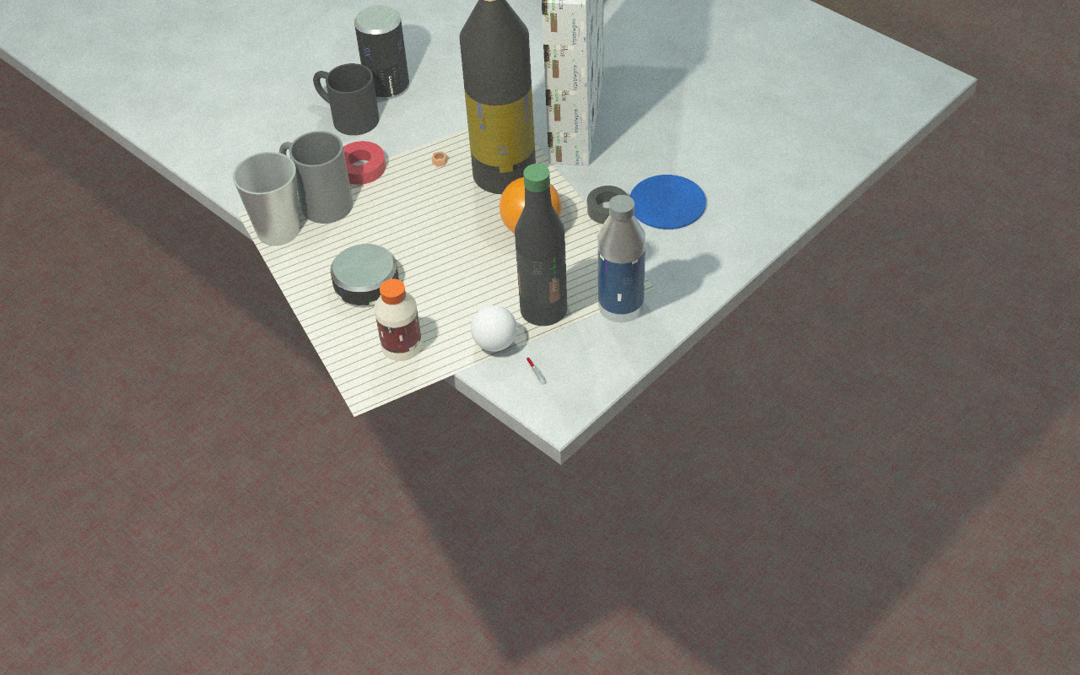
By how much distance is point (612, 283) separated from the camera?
1.764 metres

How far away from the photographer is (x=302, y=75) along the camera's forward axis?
2.164 metres

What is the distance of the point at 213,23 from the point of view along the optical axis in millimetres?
2258

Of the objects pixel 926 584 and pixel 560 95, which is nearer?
pixel 560 95

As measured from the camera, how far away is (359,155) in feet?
6.649

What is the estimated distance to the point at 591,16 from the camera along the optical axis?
6.178ft

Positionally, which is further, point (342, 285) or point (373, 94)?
point (373, 94)

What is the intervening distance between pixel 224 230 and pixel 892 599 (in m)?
1.596

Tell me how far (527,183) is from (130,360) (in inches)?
58.88

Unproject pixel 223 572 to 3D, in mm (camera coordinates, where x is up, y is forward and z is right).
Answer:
(-415, 2562, -560)

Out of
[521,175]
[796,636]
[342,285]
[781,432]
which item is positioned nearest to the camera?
[342,285]

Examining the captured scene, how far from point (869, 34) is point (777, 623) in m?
0.983

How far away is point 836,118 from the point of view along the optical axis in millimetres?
2054

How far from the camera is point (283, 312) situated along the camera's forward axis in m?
2.970

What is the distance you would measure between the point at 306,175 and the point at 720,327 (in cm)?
122.5

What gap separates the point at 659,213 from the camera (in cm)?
193.5

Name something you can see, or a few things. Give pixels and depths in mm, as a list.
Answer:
- bottle (540, 252): 1716 mm
- coaster (668, 202): 1948 mm

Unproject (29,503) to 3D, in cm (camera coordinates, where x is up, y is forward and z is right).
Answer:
(-30.6, 267.7, -94.2)
